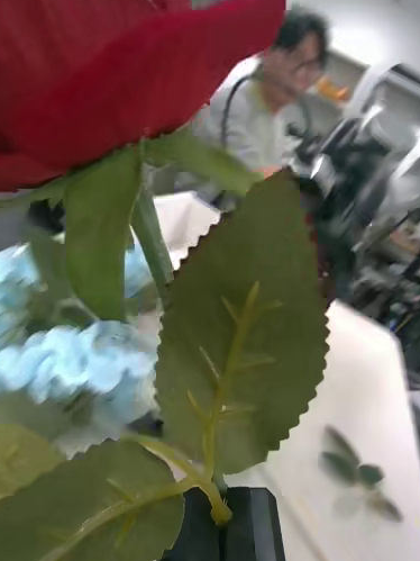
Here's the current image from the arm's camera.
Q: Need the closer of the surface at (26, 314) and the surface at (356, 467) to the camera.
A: surface at (26, 314)
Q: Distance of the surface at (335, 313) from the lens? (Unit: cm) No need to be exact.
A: 108
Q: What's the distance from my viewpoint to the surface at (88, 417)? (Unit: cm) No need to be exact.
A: 45
